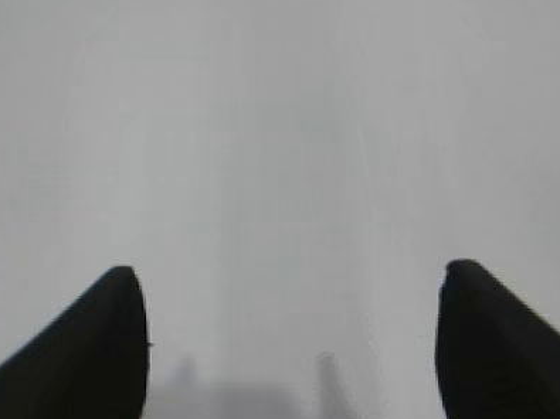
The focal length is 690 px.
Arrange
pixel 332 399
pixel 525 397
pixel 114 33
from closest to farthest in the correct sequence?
pixel 525 397 → pixel 332 399 → pixel 114 33

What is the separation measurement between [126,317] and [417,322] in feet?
0.668

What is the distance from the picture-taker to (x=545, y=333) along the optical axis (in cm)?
9.2

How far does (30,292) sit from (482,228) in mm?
199

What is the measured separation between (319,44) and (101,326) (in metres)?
0.310

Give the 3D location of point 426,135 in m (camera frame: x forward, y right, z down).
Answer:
(0.349, 0.074, -0.038)

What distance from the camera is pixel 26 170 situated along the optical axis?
0.333 m

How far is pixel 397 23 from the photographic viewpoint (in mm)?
396

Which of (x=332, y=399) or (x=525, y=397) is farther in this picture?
(x=332, y=399)

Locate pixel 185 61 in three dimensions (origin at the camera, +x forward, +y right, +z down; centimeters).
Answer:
(37.5, -5.1, -8.0)

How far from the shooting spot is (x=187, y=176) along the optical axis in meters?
0.332

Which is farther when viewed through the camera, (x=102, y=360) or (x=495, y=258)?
(x=495, y=258)

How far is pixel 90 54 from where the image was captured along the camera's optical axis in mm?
377

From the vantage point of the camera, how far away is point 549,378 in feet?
0.268

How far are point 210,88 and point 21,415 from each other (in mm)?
300

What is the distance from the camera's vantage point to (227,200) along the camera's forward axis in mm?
324

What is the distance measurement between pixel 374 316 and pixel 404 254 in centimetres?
3.4

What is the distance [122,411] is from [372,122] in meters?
0.266

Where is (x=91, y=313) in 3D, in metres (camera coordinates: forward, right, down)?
(0.101, -0.027, 0.015)

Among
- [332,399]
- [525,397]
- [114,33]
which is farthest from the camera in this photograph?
[114,33]

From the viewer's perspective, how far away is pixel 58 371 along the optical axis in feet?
0.286

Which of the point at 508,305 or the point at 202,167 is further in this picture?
the point at 202,167

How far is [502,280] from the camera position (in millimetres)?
302
